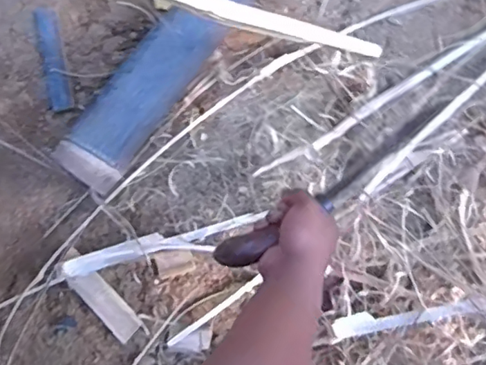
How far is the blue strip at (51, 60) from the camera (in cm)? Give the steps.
Edges: (42, 8), (62, 112)
Physical span ≈ 15.8 cm
Span in pixels = √((62 − 42)² + (112 − 8)²) = 106 px
Focal length ≈ 540 px
Distance = focal length × physical span ÷ span in pixels = 540 × 15.8 ÷ 106 = 80.5 cm
